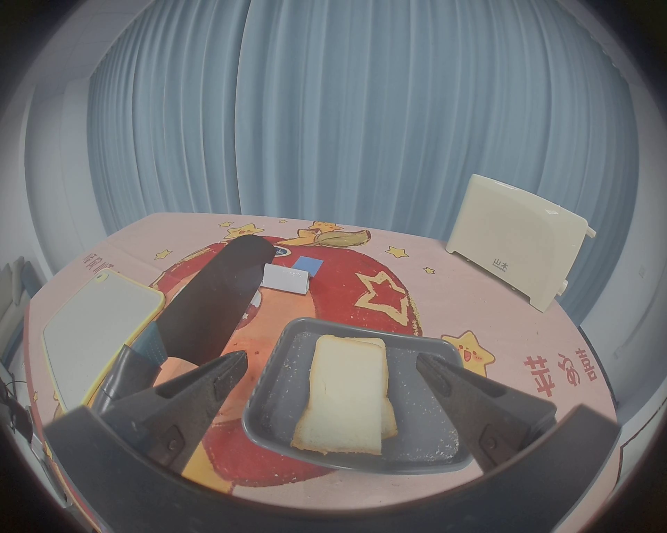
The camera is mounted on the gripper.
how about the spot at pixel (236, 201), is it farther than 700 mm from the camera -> Yep.
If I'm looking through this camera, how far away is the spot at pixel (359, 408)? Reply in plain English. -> The spot at pixel (359, 408) is at a depth of 87 mm.
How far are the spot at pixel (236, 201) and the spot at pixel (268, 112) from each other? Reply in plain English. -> A string stretched from the spot at pixel (236, 201) to the spot at pixel (268, 112) would measure 520 mm.
